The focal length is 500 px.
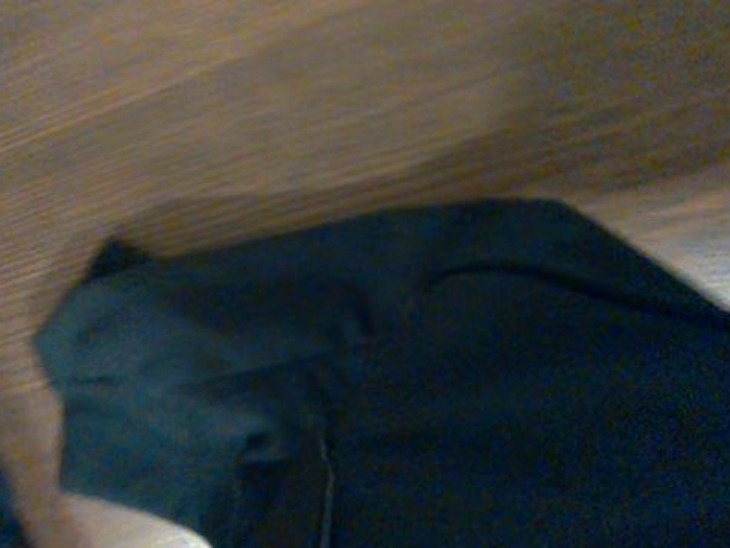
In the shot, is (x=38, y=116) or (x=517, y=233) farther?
(x=38, y=116)

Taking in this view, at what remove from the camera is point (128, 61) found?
0.597 ft

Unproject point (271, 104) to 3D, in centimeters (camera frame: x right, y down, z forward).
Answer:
(-3.3, -6.0, 17.4)

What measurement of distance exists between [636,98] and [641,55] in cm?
1.2

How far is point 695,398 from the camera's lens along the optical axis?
0.441 feet

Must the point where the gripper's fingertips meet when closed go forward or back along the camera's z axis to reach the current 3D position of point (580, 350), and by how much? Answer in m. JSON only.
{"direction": "forward", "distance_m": 0.051}

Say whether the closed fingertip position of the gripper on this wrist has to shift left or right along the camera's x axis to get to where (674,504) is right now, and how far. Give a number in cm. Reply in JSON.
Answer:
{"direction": "right", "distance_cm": 8.2}

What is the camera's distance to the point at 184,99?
0.18 metres

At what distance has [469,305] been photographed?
0.529 feet

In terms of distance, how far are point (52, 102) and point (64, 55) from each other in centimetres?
1.9

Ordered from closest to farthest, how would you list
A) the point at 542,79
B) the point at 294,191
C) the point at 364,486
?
1. the point at 364,486
2. the point at 542,79
3. the point at 294,191

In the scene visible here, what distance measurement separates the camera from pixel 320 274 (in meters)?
0.18

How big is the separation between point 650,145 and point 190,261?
0.16m

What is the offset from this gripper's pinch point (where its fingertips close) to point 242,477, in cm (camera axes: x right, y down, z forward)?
(-4.4, 4.8, 10.1)

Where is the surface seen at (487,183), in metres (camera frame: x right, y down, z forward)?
(0.040, -0.030, 0.164)

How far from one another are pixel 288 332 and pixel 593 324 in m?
0.10

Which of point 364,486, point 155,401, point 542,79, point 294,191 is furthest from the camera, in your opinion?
point 155,401

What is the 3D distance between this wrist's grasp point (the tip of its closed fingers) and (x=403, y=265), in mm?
85

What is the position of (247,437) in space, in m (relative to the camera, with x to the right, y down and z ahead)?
(-0.047, 0.064, 0.192)

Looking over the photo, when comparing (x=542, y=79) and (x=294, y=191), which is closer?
(x=542, y=79)

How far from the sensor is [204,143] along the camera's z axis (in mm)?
181

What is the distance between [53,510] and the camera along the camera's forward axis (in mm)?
225

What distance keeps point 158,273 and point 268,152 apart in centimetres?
6.4

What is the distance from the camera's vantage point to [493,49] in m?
0.16

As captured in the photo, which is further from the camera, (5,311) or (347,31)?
(5,311)

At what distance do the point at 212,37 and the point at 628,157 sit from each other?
14.6 centimetres

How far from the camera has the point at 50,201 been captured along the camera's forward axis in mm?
199
